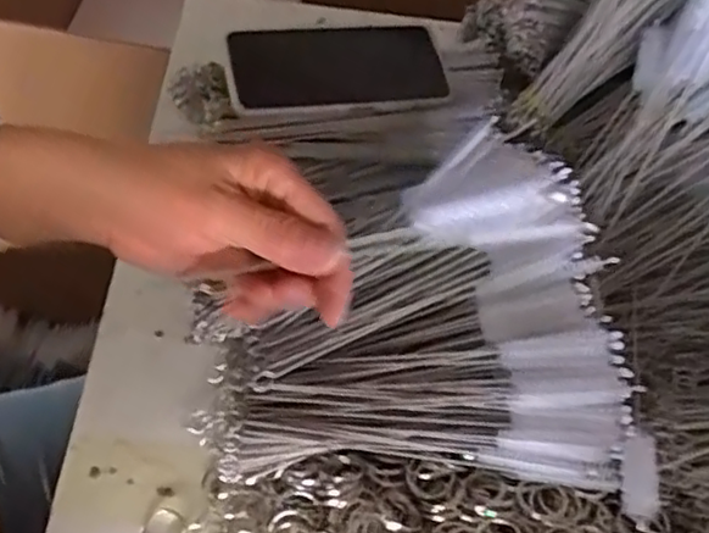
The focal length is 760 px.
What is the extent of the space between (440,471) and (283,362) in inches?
4.00

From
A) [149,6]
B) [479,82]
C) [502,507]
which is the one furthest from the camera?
[149,6]

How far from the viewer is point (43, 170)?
33.0cm

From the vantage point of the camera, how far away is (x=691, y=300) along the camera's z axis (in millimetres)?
480

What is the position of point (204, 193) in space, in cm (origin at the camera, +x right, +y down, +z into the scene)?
(-6.2, -3.0, 30.7)

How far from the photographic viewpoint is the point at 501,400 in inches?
15.64

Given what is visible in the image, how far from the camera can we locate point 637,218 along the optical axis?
52.3 cm

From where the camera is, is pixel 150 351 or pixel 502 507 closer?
pixel 502 507

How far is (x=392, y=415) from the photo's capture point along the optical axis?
0.403m

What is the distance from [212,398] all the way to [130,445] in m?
0.055

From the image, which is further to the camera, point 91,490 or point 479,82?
point 479,82

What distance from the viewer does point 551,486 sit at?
0.394 m

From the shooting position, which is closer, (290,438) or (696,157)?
(290,438)

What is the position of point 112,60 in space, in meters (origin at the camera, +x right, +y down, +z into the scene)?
(-0.234, -0.199, 0.714)

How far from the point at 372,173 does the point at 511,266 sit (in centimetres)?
15.5

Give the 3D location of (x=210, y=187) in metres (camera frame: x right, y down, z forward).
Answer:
(-0.060, -0.033, 0.307)

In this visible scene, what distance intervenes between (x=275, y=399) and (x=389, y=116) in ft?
0.789

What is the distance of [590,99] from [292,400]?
12.99 inches

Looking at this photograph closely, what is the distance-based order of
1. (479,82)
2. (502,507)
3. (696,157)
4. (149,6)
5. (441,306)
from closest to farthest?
1. (502,507)
2. (441,306)
3. (696,157)
4. (479,82)
5. (149,6)

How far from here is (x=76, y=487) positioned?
40.6cm

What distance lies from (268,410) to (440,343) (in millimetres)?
101

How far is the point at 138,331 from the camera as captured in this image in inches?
18.29

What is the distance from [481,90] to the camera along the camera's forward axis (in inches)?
23.26
